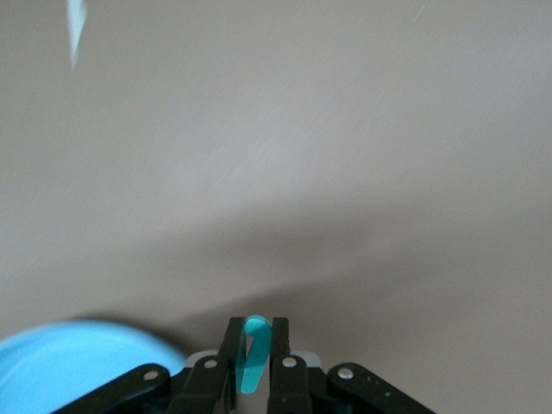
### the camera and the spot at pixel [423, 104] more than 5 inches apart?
yes

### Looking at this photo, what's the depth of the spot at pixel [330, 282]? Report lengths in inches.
approximately 9.1 inches

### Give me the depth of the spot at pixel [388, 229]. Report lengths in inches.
approximately 9.1 inches

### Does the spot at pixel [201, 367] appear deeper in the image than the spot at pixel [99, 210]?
no

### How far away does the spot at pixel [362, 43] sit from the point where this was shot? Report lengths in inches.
approximately 8.8 inches

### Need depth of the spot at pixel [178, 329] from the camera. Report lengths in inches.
approximately 9.0 inches

